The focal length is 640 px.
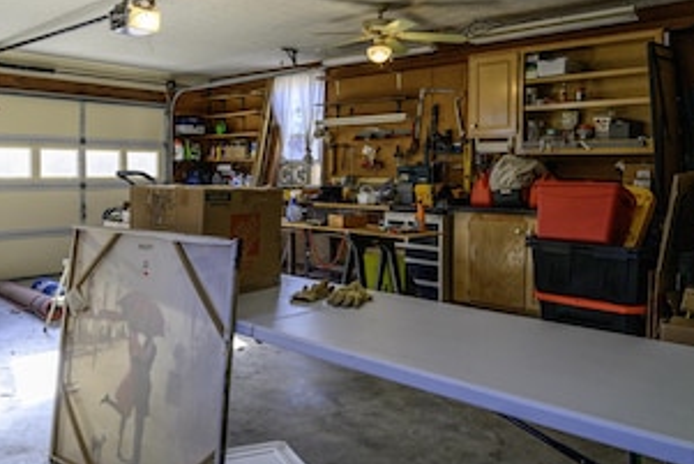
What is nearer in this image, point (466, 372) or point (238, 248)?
point (466, 372)

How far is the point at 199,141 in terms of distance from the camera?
31.1 feet

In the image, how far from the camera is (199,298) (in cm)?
232

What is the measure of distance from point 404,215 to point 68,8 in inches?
143

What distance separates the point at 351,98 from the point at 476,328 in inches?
234

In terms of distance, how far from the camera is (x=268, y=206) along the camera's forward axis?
283 centimetres

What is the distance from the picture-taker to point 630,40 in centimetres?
609

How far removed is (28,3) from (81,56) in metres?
2.55

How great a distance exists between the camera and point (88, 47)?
6.97 metres

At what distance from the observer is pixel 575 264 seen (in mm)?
4520

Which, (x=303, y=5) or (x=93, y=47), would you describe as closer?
(x=303, y=5)

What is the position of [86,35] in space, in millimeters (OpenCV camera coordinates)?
(-2708, -2028, 6362)

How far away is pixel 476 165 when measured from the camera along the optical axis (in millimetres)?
6822

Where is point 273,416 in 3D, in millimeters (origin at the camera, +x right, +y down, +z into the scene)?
(-434, 1055, 3589)

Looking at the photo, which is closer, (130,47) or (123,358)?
(123,358)

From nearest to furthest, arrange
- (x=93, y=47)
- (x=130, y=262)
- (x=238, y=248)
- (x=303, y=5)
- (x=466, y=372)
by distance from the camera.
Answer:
(x=466, y=372) → (x=238, y=248) → (x=130, y=262) → (x=303, y=5) → (x=93, y=47)

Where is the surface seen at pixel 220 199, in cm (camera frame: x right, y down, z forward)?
(-53, -13, 260)

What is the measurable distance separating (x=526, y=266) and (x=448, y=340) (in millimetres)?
4055

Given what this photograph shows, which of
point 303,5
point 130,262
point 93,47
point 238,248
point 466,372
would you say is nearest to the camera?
point 466,372

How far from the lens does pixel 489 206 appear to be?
6180 millimetres

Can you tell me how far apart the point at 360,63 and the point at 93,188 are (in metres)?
3.83

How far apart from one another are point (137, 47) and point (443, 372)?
20.9 feet

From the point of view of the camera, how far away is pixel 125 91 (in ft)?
28.1
